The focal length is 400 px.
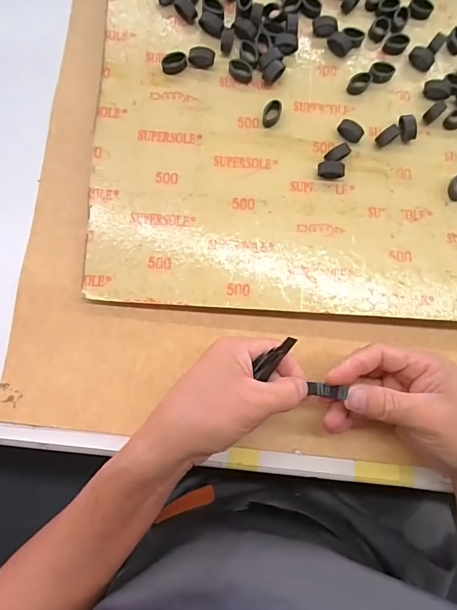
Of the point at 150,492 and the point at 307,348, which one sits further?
the point at 307,348

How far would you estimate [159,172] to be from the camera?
1.116 ft

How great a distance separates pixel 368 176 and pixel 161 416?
0.840ft

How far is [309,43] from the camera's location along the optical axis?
1.169 ft

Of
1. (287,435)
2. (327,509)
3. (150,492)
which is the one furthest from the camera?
(327,509)

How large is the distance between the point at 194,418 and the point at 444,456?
0.552ft

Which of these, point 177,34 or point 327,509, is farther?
point 327,509

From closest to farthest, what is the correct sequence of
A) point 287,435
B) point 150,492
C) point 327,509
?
point 150,492, point 287,435, point 327,509

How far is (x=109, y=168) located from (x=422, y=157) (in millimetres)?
266

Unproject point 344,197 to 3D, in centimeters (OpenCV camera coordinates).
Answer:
(9.8, -9.0, 34.0)

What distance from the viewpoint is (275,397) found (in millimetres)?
262

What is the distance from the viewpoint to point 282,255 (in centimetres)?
33.4

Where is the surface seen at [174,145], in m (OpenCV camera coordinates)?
(-0.046, -0.136, 0.344)

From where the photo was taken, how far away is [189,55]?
0.345 meters

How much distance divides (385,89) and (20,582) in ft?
1.549

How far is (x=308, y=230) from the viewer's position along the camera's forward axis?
0.336 metres

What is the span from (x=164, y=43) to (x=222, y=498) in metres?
0.446

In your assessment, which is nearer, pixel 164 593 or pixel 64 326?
pixel 164 593

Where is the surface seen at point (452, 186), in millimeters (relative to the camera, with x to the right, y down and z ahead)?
(188, -100, 341)

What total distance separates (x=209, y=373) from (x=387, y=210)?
205 mm

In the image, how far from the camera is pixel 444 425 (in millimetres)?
263

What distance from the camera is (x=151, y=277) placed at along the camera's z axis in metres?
0.333

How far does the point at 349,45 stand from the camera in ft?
1.136
